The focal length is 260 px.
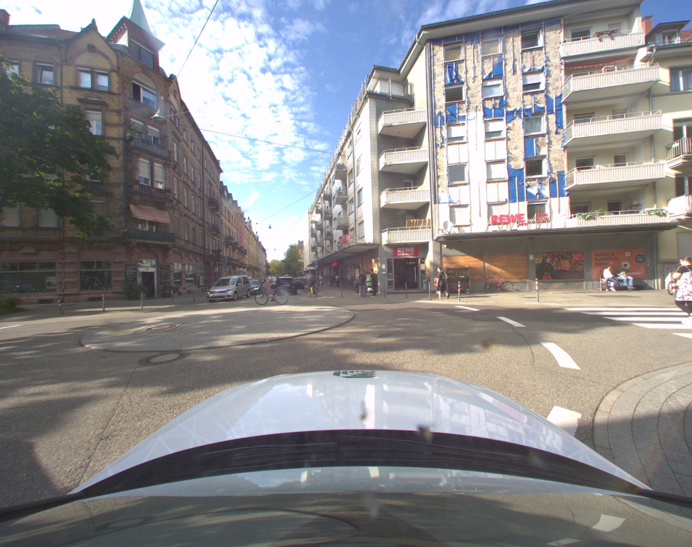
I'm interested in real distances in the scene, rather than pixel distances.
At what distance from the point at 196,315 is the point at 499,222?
1602 cm

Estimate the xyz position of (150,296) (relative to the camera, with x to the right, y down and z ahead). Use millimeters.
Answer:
(-17014, 2073, 22022)

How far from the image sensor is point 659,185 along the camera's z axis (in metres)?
15.4

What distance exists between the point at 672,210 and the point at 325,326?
2171 cm

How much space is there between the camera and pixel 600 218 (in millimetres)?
15088

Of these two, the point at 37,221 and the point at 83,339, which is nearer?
the point at 83,339

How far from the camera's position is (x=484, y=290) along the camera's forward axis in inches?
666

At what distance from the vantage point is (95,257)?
19.1m

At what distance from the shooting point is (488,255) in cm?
1688

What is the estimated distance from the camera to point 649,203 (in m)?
15.5

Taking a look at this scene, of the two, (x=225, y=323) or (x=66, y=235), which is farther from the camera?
(x=66, y=235)

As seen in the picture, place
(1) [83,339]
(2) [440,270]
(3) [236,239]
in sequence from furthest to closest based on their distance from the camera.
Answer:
(3) [236,239] → (2) [440,270] → (1) [83,339]

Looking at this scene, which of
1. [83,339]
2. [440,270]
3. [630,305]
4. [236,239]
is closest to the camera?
[83,339]

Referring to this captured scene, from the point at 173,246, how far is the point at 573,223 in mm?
29749

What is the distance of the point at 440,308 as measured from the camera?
1033 cm

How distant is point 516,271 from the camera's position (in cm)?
1661

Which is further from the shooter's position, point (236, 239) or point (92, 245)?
point (236, 239)

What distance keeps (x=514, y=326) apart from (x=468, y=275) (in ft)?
34.9

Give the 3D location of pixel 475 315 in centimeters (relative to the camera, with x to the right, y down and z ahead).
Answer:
(414, 142, 862)

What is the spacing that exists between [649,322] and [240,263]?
6077 centimetres

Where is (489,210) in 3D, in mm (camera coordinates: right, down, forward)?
(9130, -4016, 17092)

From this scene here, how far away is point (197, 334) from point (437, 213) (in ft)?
51.6

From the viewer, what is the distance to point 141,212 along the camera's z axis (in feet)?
65.7
